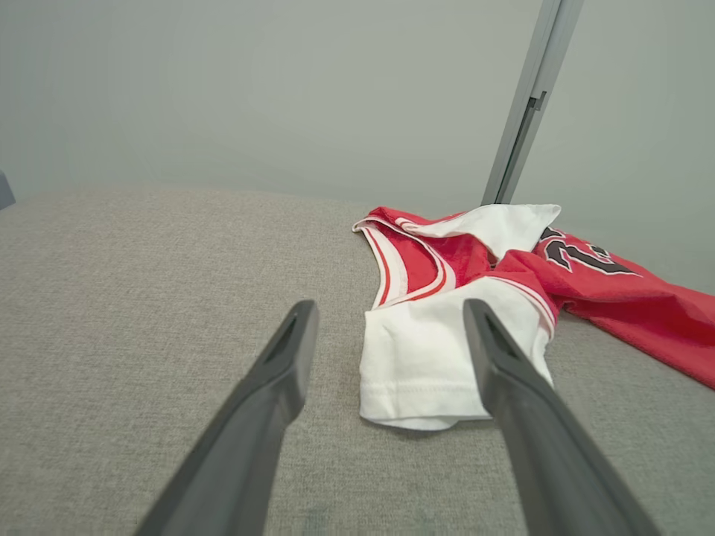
the surface at 443,433 range from camera - 0.187 meters.
the surface at 630,453 range from camera - 0.182 meters.
more distant: the surface at 442,419 or the surface at 330,150 - The surface at 330,150.
